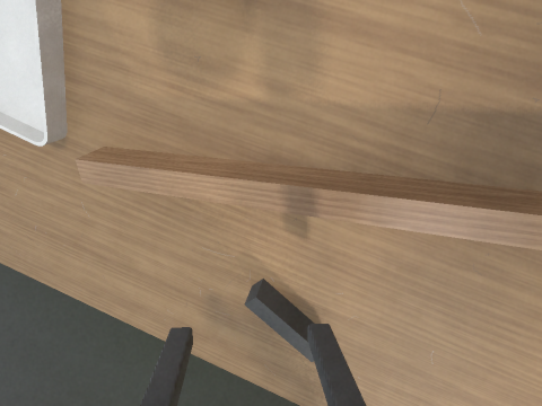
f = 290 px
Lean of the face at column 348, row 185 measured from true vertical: 0°
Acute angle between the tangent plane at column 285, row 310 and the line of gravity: 0°
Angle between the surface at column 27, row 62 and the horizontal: 0°
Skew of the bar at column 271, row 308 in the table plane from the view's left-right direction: 42°
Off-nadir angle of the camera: 32°
